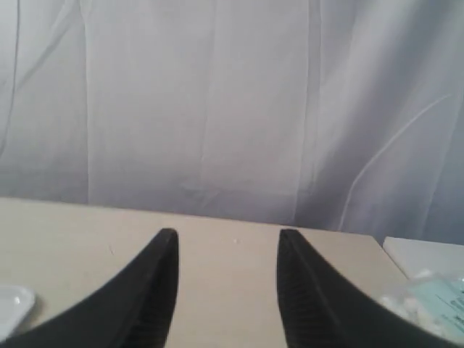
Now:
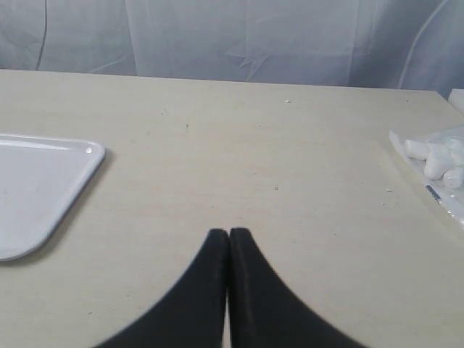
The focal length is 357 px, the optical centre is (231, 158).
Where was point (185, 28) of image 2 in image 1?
[143, 160]
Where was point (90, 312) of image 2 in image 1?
out of view
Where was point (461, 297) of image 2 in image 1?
out of view
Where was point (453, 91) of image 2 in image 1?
[387, 239]
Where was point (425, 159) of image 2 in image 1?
hidden
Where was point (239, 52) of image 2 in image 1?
[193, 185]
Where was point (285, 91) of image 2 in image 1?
[234, 229]
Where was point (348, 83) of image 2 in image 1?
[294, 219]
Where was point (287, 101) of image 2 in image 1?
[235, 241]
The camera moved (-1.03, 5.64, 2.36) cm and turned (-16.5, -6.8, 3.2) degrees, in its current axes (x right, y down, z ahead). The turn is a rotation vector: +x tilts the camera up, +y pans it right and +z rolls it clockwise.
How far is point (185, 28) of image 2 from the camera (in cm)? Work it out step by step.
Match in image 1: (143, 160)
Lens distortion: small
With the camera's turn undone = (143, 160) rotated by (16.5, 6.8, -3.2) degrees = (182, 59)
Parallax in y = 59 - 28 = 31 px
Pixels from centre = 59 - 158 = -99 px
Depth = (focal length * move down - pixels from centre * move ahead) / parallax = (357 * 5.64 - (-99) * 2.36) / 31 = (2013.48 - (-233.64)) / 31 = 2247.12 / 31 = 72.5 cm
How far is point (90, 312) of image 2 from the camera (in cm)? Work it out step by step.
Match in image 1: out of view, so can't triangulate
Depth by eye: about 28.1 cm
